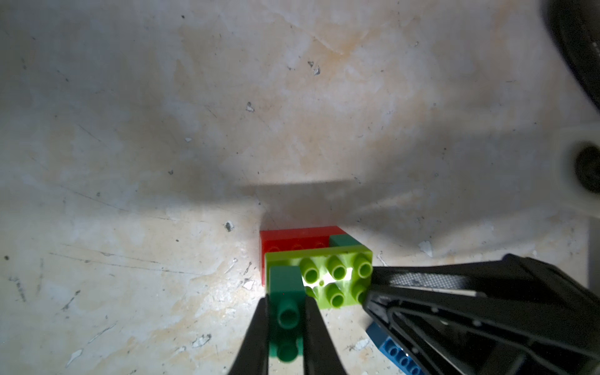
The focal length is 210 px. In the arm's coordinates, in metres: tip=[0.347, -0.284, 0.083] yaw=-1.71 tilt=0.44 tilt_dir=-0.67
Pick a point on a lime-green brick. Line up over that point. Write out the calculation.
Lime-green brick: at (334, 293)
Where the gripper would land: (290, 307)
Error right in the image ≈ 0.028 m
Error up in the image ≈ -0.006 m (as if seen from straight overhead; perspective puts the point's pixel above the landing spot)
Image right, in the arm's axes = (cos(yaw), sin(yaw)) = (cos(-1.71), sin(-1.71)) = (-0.139, -0.990)
Image up, in the arm's axes = (-sin(yaw), cos(yaw)) = (0.990, -0.139)
Move = error right × image right + error up × image up = 0.028 × (-0.139, -0.990) + (-0.006) × (0.990, -0.139) = (-0.010, -0.027) m
Target = tip + move = (0.347, -0.284) + (-0.010, -0.027) = (0.337, -0.311) m
Distance to move = √((-0.010)² + (-0.027)²) = 0.029 m
Lined up before the move (within 0.02 m)? 0.029 ≥ 0.02, so no
